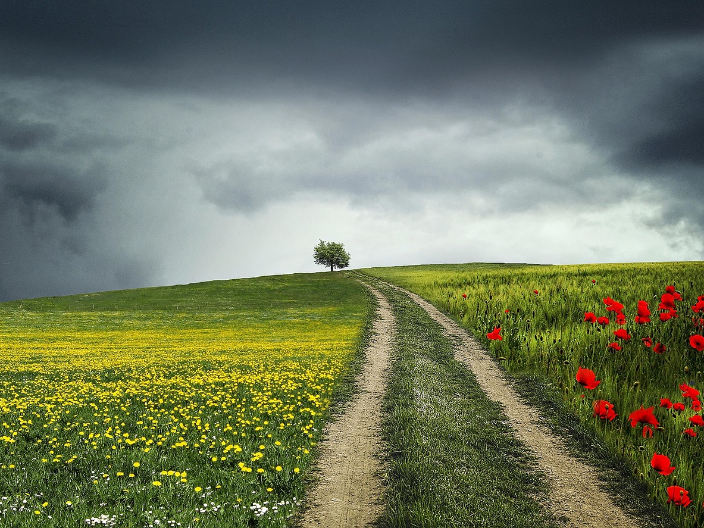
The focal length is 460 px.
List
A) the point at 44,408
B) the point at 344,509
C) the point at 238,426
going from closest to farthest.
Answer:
1. the point at 344,509
2. the point at 238,426
3. the point at 44,408

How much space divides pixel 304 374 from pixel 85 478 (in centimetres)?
755

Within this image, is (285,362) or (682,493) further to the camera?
(285,362)

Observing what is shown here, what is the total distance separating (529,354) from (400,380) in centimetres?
445

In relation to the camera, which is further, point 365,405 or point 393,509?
point 365,405

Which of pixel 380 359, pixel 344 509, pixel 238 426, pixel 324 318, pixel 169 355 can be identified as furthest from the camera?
pixel 324 318

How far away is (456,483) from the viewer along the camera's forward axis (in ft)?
21.2

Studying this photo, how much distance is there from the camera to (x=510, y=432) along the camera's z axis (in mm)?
8551

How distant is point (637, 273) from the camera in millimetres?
27760

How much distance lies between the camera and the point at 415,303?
114 feet

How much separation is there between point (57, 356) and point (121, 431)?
1680cm

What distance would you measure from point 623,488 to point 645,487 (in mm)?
288

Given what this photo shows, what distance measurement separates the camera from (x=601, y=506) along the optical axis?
5.92 meters

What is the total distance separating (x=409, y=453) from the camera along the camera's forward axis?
7.45 metres

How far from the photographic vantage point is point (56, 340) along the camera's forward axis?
31.9m

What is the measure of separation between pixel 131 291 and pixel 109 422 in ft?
214

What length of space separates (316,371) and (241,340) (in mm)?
14554

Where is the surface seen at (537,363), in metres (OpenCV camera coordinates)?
(5.34, 2.87, 13.28)

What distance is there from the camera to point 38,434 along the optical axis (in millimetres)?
9175

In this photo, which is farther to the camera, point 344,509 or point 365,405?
point 365,405

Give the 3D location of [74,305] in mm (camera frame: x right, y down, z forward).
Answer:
(-33893, 5059, 56850)

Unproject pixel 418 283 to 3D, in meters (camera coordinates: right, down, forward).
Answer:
(7.56, 2.20, 52.44)

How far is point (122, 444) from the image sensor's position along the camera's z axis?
27.8 ft
